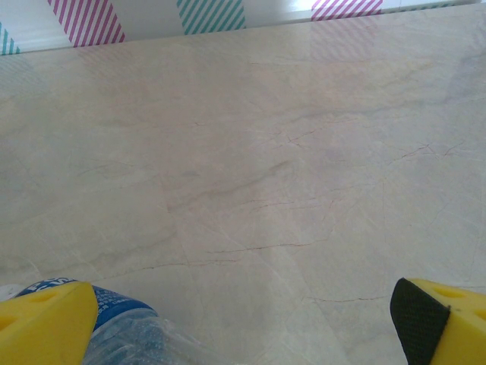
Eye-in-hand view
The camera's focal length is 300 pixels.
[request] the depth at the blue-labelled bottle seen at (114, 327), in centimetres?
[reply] The depth is 10.9 centimeters.
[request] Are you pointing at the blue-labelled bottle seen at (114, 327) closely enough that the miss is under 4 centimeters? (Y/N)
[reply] N
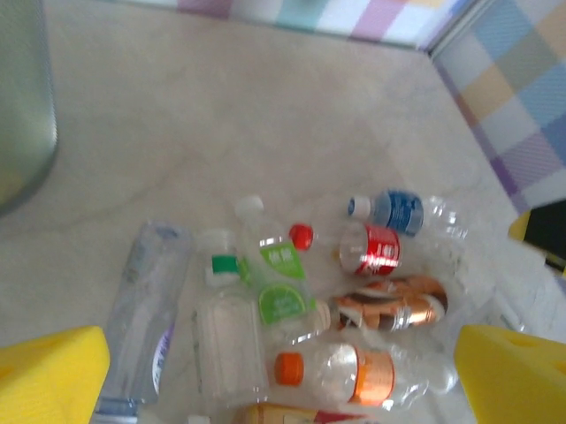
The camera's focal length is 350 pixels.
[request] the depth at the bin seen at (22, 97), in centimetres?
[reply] The depth is 24.9 centimeters.
